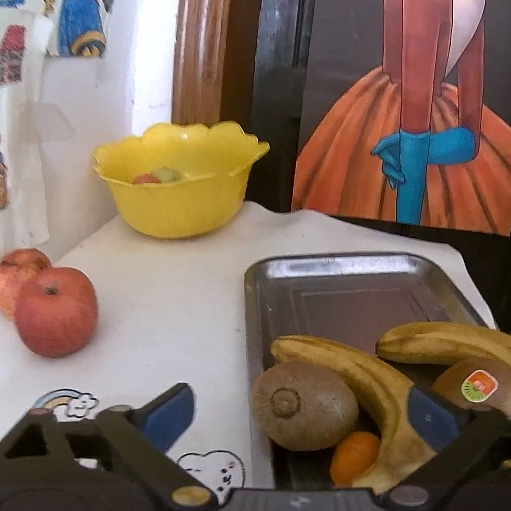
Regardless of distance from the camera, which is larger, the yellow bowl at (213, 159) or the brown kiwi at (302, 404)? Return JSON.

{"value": "yellow bowl"}

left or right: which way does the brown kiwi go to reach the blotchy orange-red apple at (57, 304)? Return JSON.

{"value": "left"}

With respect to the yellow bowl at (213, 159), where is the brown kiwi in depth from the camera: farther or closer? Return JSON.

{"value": "closer"}

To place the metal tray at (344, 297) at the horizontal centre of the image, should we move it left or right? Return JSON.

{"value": "left"}

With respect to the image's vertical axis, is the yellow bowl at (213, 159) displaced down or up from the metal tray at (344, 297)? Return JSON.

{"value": "up"}

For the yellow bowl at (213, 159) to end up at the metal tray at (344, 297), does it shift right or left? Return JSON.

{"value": "right"}

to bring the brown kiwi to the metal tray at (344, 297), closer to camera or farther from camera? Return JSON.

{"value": "farther"}

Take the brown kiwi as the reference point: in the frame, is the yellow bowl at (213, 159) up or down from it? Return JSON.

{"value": "up"}

